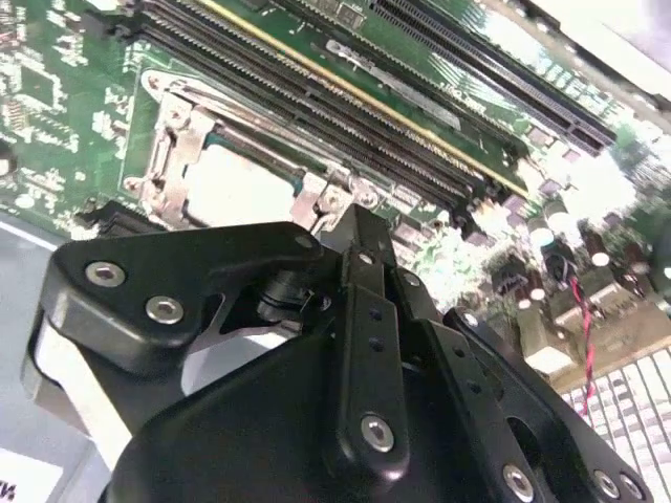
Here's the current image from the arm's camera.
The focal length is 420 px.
(1) Give me the depth of the point at (305,28).
Solution: The point at (305,28) sits 12.6 centimetres from the camera.
(2) Tell me the distance from the viewpoint to the point at (526,122).
Solution: Seen from the camera, the point at (526,122) lies at a depth of 14.5 centimetres.
(3) Quick one: depth of the point at (70,272)?
Solution: The point at (70,272) sits 6.9 centimetres from the camera.
(4) Which is farther out, the point at (375,327) or the point at (212,167)?
Solution: Between the point at (375,327) and the point at (212,167), the object deeper in the scene is the point at (212,167).
